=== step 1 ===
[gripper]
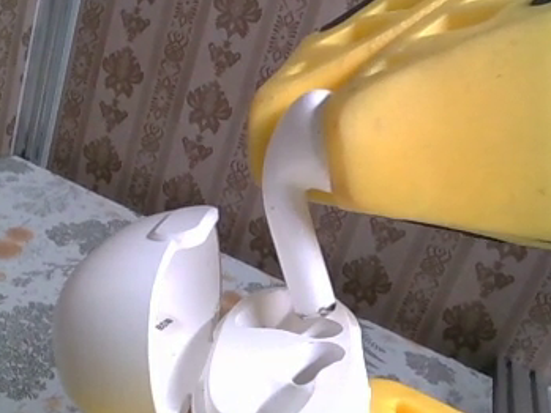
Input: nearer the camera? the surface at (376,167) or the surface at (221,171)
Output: the surface at (376,167)
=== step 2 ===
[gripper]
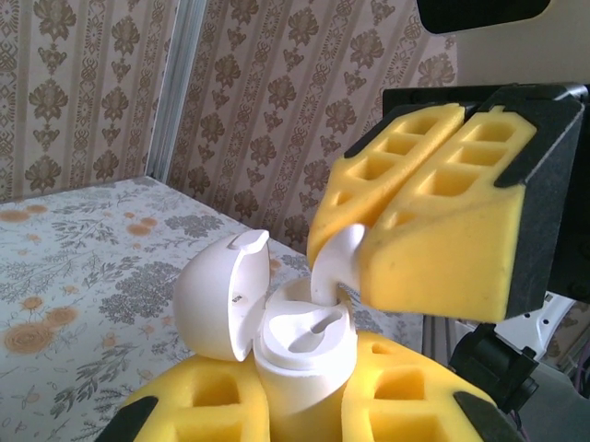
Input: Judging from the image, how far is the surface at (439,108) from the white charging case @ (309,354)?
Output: 8.8 centimetres
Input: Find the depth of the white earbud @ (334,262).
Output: 8.3 centimetres
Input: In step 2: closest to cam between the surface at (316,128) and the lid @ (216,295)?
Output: the lid @ (216,295)
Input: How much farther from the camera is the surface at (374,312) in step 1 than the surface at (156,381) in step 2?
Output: 75.7 centimetres
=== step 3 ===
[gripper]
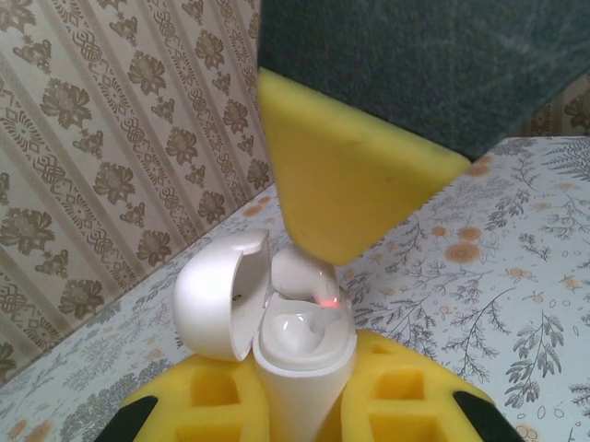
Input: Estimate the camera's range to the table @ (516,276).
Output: 38.8 centimetres
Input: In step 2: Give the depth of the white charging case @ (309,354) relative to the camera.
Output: 6.4 centimetres
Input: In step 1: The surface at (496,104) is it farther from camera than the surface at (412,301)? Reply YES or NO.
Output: NO
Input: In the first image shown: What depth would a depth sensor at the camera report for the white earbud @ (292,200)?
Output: 8.9 centimetres
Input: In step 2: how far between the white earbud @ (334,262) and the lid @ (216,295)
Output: 3.0 centimetres
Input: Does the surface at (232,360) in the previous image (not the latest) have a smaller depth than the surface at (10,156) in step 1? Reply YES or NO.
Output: YES
